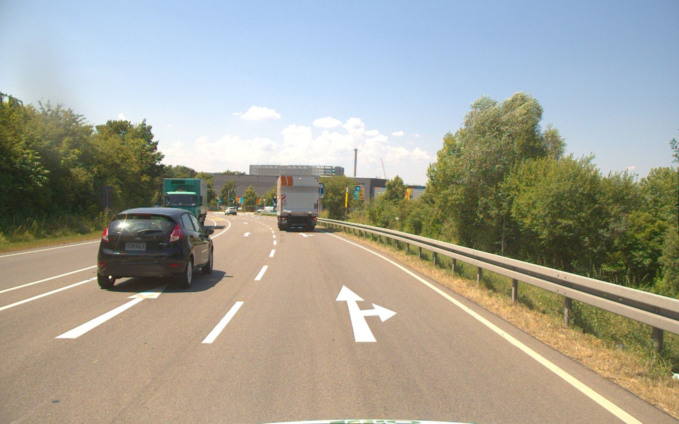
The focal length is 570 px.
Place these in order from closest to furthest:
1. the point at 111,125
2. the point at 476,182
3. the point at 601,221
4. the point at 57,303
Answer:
1. the point at 57,303
2. the point at 601,221
3. the point at 476,182
4. the point at 111,125

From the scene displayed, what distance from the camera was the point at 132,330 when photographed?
286 inches

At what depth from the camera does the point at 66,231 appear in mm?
29138

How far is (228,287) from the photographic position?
439 inches

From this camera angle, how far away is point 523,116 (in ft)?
121

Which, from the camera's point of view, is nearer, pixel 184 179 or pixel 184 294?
pixel 184 294

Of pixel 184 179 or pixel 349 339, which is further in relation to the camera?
pixel 184 179

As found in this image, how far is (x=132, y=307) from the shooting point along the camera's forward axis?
28.7 ft

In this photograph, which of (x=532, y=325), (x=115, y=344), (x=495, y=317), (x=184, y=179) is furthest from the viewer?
(x=184, y=179)

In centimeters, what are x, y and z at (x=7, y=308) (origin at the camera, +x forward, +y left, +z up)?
(857, 506, -143)

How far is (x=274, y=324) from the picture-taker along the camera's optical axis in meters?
7.62

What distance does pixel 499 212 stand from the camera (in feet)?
116

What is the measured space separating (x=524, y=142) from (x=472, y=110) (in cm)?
500

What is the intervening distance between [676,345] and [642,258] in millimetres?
20474

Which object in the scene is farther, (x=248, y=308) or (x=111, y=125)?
(x=111, y=125)

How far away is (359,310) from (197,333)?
268cm

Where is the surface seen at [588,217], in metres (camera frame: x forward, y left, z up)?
(26.62, -11.35, -0.40)

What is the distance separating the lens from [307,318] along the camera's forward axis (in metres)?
8.14

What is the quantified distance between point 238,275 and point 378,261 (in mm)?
5216

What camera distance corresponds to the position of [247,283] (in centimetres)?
1190

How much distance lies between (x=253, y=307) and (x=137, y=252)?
6.81ft

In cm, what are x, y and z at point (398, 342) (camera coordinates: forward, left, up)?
(666, -63, -149)

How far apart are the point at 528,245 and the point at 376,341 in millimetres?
30748
